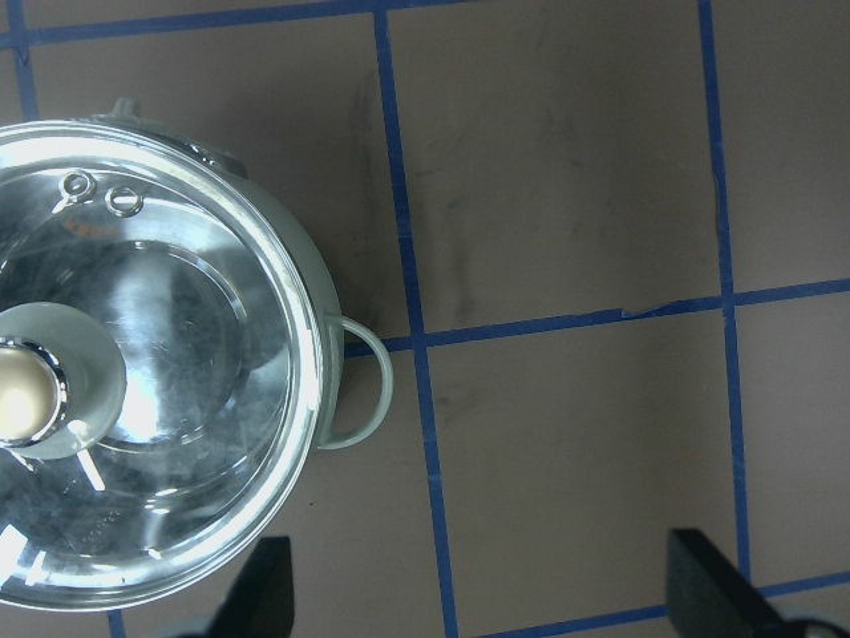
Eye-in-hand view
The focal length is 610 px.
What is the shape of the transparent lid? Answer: The transparent lid is round.
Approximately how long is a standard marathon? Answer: About 42.2 kilometres
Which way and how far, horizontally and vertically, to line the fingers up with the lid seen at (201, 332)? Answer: 0.143 meters left, 0.033 meters up
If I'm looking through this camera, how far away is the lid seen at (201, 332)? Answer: About 0.352 meters
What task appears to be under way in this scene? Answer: Possibly handling a lidded pot
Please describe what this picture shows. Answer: A pot with a transparent lid and a pale loop handle sits on a brownish-grey surface marked with a grid of blue lines, with dark gripper fingers visible at the bottom edge.
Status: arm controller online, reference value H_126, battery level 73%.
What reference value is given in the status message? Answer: H_126
